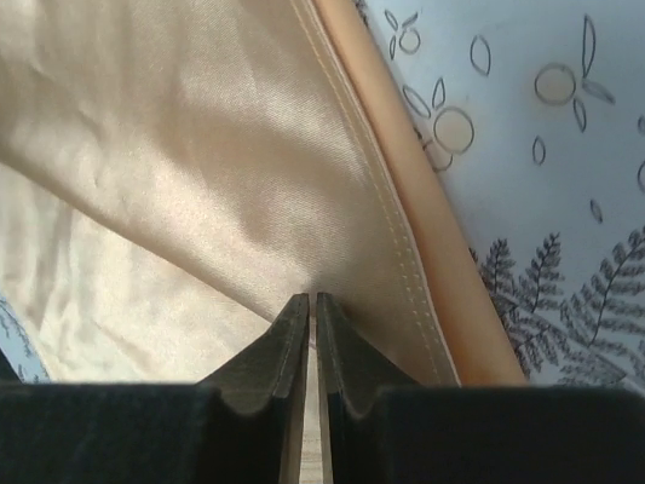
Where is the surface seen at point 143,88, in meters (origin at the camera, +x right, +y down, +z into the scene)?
(-0.063, -0.054, 0.167)

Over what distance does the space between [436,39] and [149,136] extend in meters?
0.11

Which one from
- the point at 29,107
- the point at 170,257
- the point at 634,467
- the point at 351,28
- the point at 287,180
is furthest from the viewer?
the point at 29,107

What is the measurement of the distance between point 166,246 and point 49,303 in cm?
10.9

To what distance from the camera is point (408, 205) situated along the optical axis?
0.411 feet

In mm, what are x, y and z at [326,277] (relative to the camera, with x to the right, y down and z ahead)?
(1, 11, 145)

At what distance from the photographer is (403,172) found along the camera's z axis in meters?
0.12

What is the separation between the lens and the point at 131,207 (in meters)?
0.18

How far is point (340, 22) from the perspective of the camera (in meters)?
0.12

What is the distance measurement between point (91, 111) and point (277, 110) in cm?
9.3

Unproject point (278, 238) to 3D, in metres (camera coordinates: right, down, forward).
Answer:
(-0.014, -0.001, 0.151)

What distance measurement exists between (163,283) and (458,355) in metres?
0.12

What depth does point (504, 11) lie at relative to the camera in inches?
4.12

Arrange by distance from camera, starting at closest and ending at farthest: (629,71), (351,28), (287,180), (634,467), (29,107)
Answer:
(634,467) → (629,71) → (351,28) → (287,180) → (29,107)

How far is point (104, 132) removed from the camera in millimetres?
185

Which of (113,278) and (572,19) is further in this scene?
(113,278)

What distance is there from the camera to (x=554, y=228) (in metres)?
0.11

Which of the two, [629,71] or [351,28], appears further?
[351,28]

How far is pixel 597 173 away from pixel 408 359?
2.70 inches

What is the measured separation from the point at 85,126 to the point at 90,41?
0.109ft

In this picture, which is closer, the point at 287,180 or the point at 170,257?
the point at 287,180

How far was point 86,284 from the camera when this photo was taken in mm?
222

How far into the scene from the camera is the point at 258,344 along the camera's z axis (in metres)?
0.10
